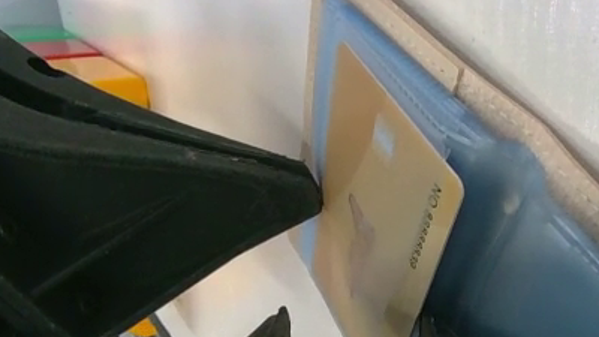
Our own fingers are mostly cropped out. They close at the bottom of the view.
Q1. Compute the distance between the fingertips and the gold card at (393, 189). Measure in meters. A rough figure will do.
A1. 0.04

